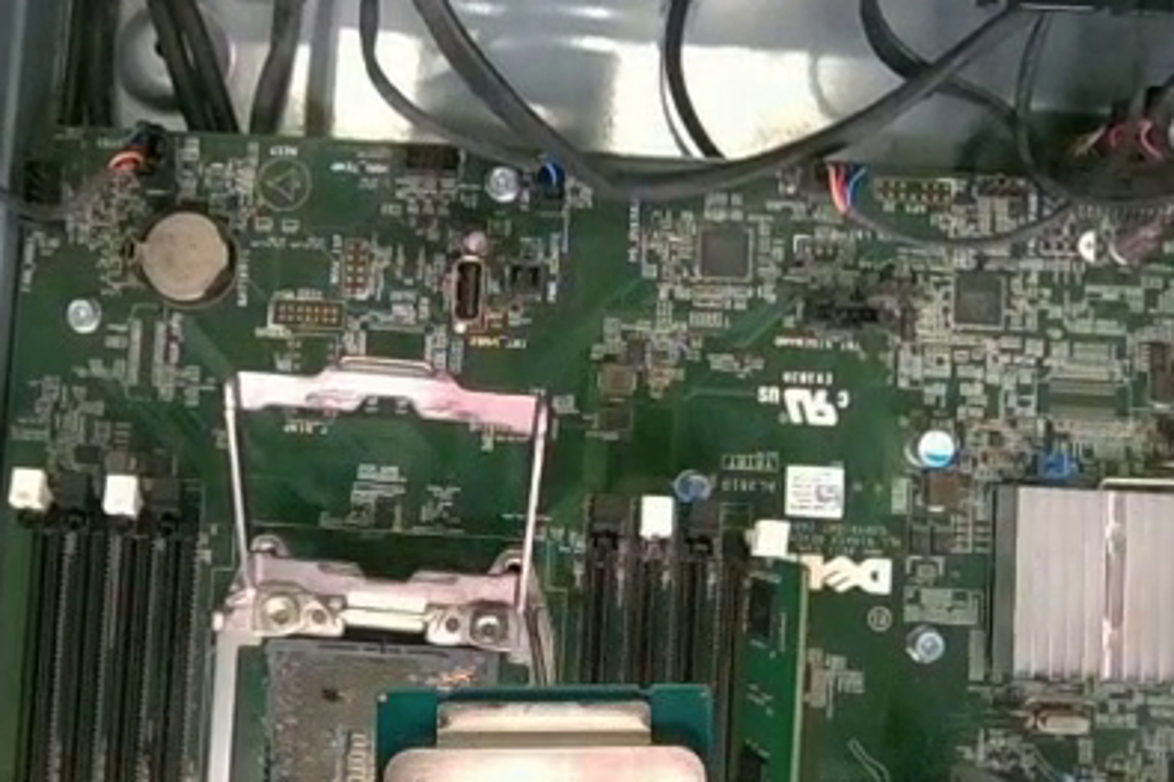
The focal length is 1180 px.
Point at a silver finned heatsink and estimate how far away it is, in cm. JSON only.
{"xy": [1110, 572], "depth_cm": 25.4}
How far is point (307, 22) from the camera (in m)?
0.29
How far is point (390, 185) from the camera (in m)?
0.27
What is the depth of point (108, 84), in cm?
29.2
